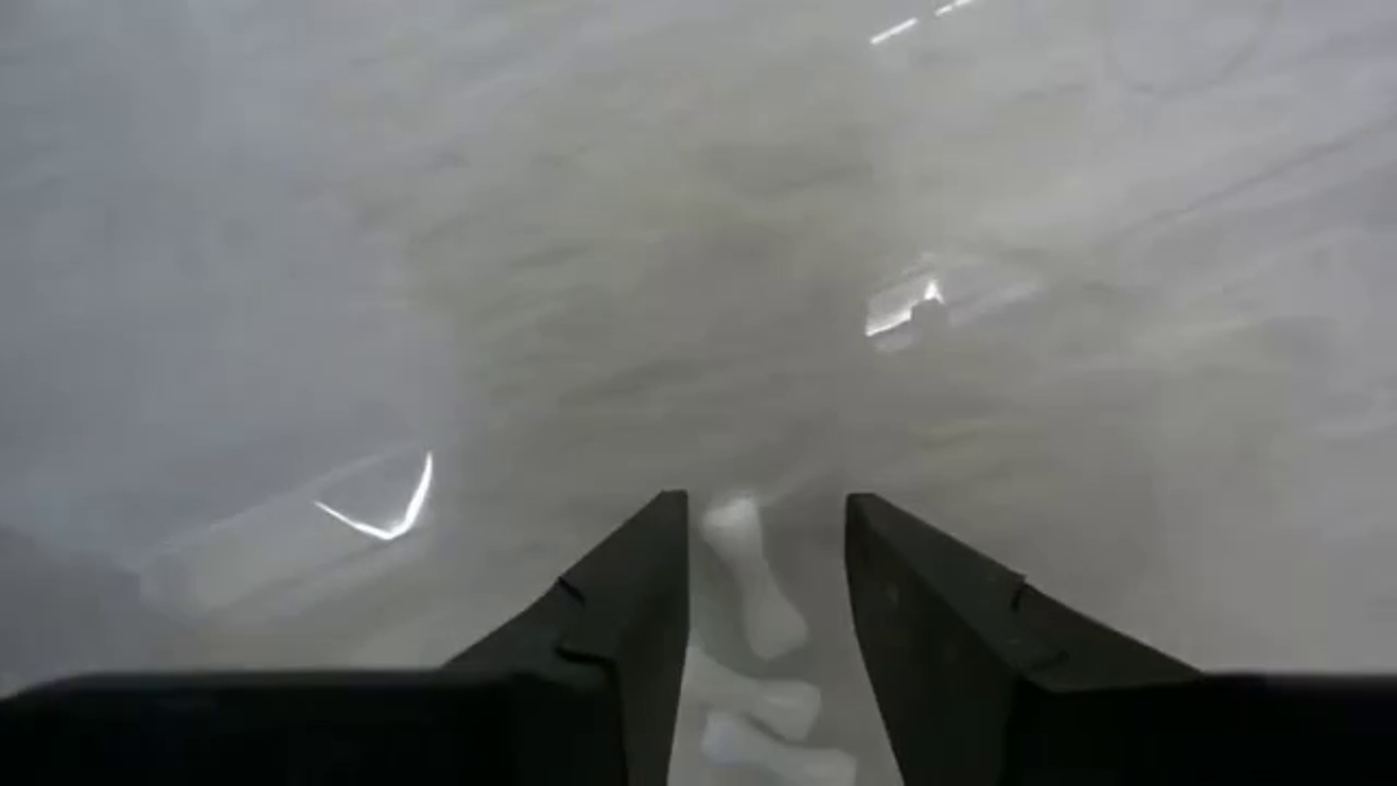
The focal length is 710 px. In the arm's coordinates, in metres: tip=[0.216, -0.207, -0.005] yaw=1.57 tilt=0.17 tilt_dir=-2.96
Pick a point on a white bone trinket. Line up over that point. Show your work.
White bone trinket: at (743, 588)
Spot straight below the gripper: (769, 520)
Gap right in the picture ≈ -0.004 m
Gap up in the picture ≈ -0.011 m
Picture right, in the arm's axes = (cos(yaw), sin(yaw)) = (cos(1.57), sin(1.57)) = (0.001, 1.000)
Picture up, in the arm's axes = (-sin(yaw), cos(yaw)) = (-1.000, 0.001)
Move = gap right × picture right + gap up × picture up = -0.004 × (0.001, 1.000) + (-0.011) × (-1.000, 0.001) = (0.011, -0.004) m
Goal = tip + move = (0.216, -0.207) + (0.011, -0.004) = (0.227, -0.211) m
Length of the move = √(0.011² + (-0.004)²) = 0.012 m
Lined up already (within 0.02 m)? 0.012 < 0.02, so yes
